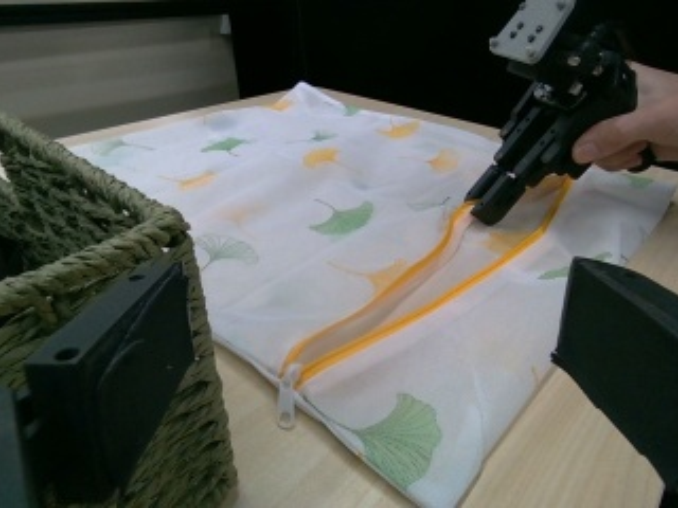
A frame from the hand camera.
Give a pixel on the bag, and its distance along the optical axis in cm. (306, 212), 37.6 cm
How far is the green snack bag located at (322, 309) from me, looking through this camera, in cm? There isn't a green snack bag in this view.
